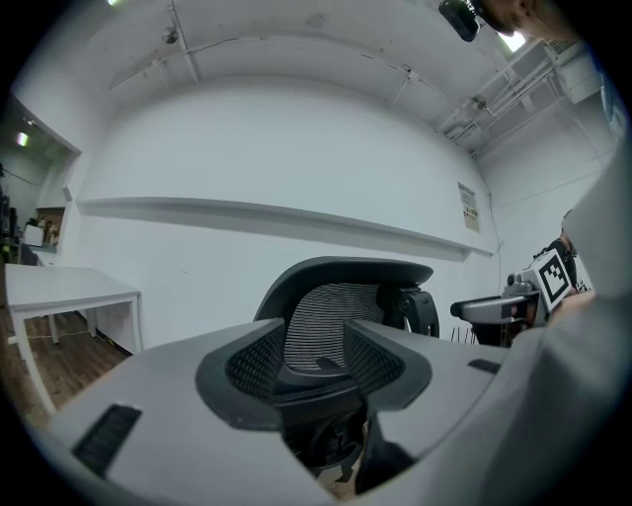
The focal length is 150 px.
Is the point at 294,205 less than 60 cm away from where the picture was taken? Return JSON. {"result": false}
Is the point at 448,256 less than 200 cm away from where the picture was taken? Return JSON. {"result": true}
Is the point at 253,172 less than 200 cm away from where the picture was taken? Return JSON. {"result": true}
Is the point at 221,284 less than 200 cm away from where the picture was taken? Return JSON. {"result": true}
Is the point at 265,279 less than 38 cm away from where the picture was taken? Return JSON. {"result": false}
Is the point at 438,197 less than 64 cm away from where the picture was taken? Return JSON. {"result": false}
